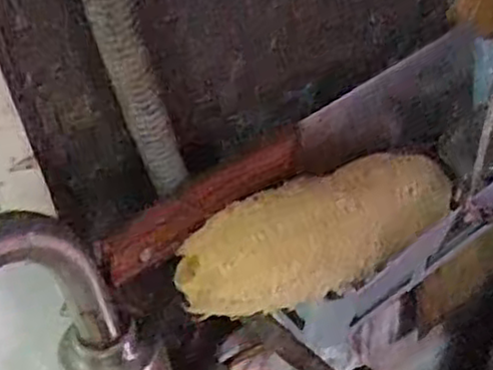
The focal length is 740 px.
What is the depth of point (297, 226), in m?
0.38
